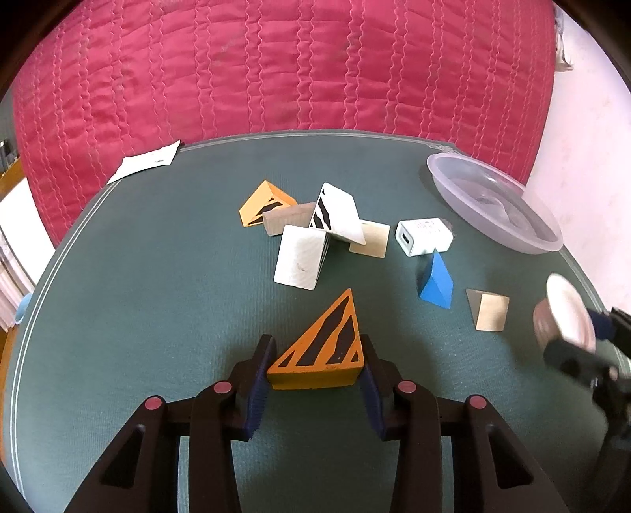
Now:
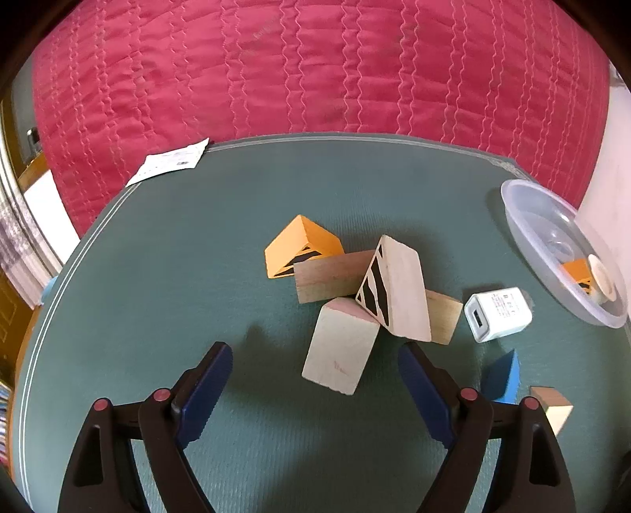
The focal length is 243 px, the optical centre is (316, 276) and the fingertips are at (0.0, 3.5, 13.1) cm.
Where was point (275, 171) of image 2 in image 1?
[242, 161]
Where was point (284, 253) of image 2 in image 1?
[255, 207]
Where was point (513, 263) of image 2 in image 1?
[442, 212]
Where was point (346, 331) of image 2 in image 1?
[303, 239]
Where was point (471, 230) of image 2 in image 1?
[402, 191]
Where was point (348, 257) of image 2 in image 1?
[302, 205]
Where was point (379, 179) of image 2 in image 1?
[327, 162]
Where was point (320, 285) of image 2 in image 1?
[283, 221]
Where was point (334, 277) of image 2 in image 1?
[292, 214]
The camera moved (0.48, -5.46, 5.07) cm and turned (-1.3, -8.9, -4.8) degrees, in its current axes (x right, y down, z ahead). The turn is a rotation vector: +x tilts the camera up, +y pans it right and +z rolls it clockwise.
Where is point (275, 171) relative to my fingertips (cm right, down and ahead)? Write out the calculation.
Match in image 1: (242, 161)
Lens distortion: too large to triangulate
Depth ≈ 27.3 cm
Right of the camera ≈ -5.0 cm
Down from the camera ≈ -12.9 cm
From the fingertips = (right, down, depth) - fingertips = (-5.0, -12.9, 27.3) - (0.0, 3.5, 13.1) = (-5.0, -16.4, 14.2) cm
Between the fingers? no
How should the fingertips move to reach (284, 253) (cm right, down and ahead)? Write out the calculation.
Match in image 1: (255, 207)
Lens distortion: too large to triangulate
Depth ≈ 16.1 cm
Right of the camera = (x - centre x) * depth / focal length = (284 - 316) * 16.1 / 243 = -2.1 cm
Down from the camera = (y - centre y) * depth / focal length = (253 - 276) * 16.1 / 243 = -1.5 cm
From the fingertips = (right, down, depth) - fingertips = (-2.1, -1.5, 16.1) - (0.0, 3.5, 13.1) = (-2.1, -5.0, 3.0) cm
Between the fingers? no
